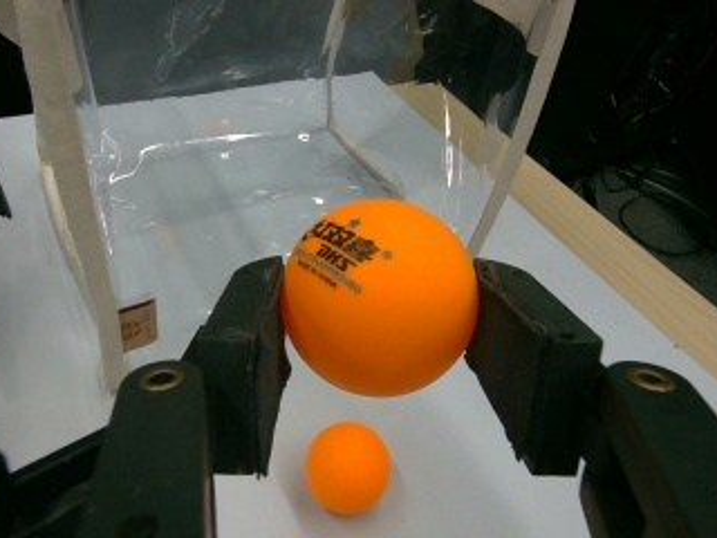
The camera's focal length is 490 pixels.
excess range of the point at (x=561, y=144) relative to the point at (x=334, y=339): 58.1 inches
the point at (x=449, y=160) z distance from camera: 17.8 inches
estimated depth of the point at (x=581, y=48): 53.5 inches
the point at (x=198, y=128) depth from viewpoint: 16.3 inches
